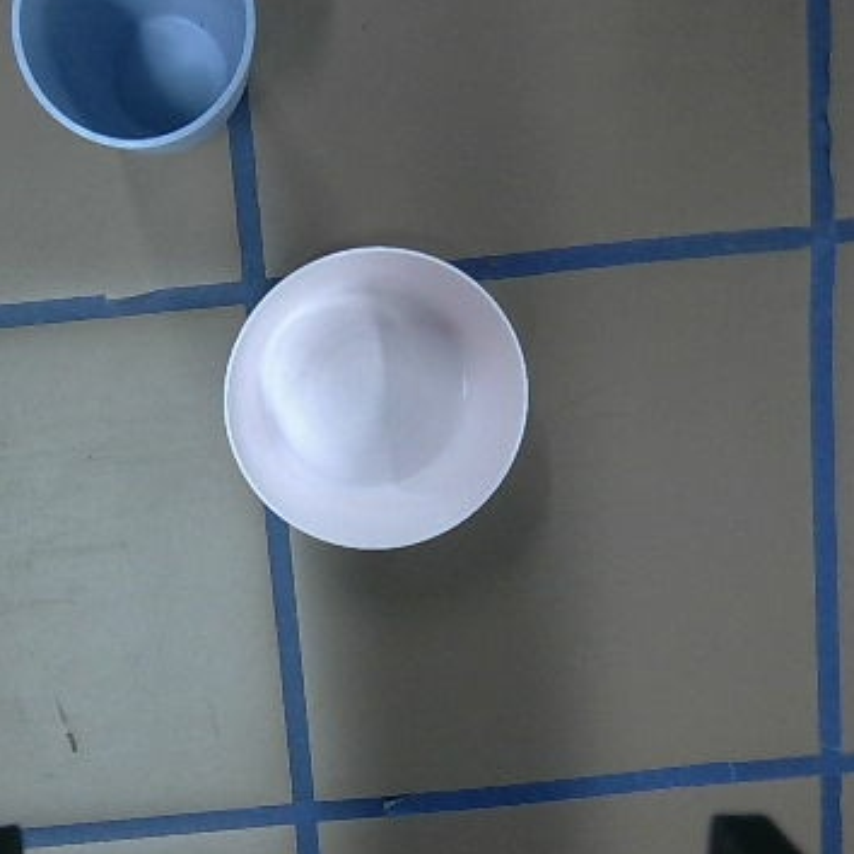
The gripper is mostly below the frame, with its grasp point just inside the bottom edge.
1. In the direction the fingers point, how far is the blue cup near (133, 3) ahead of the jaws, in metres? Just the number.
0.309
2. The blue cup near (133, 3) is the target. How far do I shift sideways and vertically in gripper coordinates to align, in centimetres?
6.8 to the left; 20.2 up
